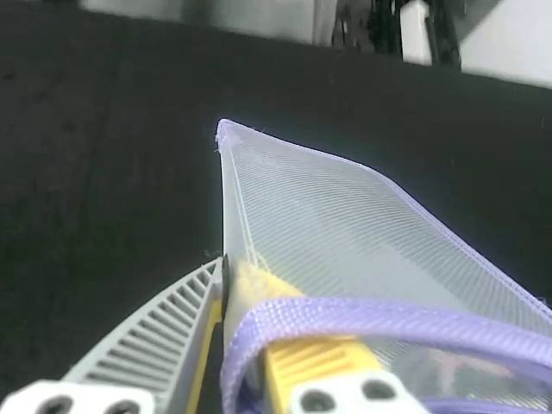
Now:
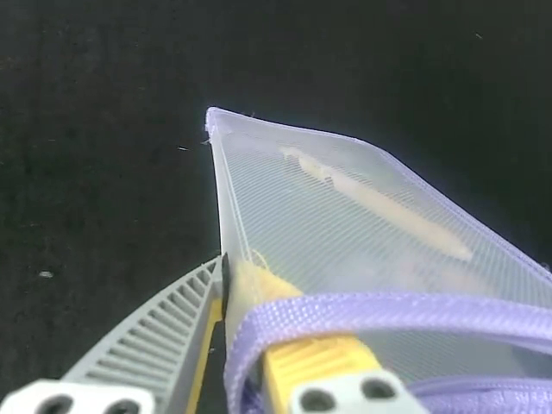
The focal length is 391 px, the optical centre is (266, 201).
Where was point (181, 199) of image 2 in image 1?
hidden
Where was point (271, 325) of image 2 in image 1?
moved
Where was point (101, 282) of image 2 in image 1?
hidden
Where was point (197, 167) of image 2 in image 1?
hidden
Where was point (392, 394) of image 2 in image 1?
on the gripper
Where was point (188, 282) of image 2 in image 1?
on the gripper
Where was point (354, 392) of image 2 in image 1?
on the gripper
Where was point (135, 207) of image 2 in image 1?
hidden
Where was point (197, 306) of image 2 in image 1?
on the gripper
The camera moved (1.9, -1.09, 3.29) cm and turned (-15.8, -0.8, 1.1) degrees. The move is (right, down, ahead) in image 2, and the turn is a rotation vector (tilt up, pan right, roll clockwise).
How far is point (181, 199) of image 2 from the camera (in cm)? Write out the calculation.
Same point in image 1: hidden, so can't triangulate
Estimated depth: about 27.3 cm
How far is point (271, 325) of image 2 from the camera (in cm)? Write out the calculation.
Same point in image 1: it moved, so can't triangulate
Estimated depth: about 8.6 cm
